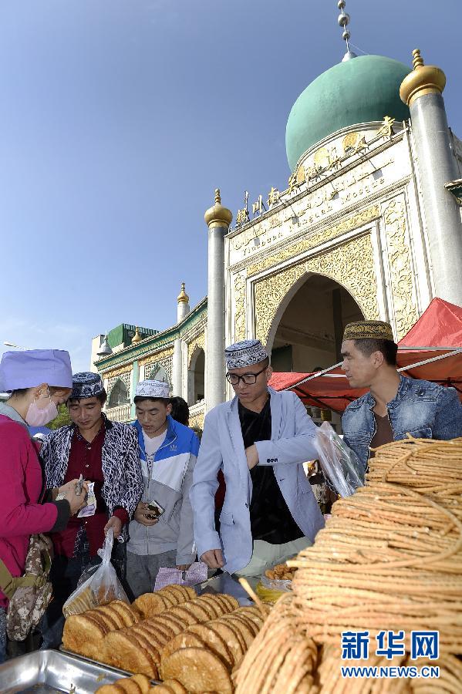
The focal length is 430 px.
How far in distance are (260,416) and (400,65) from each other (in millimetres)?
13043

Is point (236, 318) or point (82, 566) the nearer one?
point (82, 566)

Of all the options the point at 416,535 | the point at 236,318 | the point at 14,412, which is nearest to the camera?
the point at 416,535

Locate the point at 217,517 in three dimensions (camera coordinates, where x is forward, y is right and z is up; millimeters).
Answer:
(2266, -69, -901)

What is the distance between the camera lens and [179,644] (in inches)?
38.9

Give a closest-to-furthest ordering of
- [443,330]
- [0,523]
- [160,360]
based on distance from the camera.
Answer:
1. [0,523]
2. [443,330]
3. [160,360]

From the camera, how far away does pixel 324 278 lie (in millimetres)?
13719

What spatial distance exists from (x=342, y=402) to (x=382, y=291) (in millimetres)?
2296

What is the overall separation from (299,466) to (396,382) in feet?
2.09

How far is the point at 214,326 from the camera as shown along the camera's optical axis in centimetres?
1096

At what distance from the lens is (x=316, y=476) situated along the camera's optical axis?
8.84ft

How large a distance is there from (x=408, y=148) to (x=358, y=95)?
4.29 meters

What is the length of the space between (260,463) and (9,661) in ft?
3.57

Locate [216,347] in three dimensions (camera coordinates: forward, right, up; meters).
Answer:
(10.80, -0.37, -0.01)

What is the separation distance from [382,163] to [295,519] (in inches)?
324

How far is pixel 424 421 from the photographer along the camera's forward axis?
163cm

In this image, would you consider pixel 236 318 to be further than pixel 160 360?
No

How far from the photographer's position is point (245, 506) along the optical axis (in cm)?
190

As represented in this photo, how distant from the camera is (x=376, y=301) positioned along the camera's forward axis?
8.16 metres

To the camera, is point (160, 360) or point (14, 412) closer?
point (14, 412)

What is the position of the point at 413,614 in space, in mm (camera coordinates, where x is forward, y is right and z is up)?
(578, 245, -361)

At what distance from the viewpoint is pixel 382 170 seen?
8352 millimetres

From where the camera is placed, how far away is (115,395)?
19875 millimetres
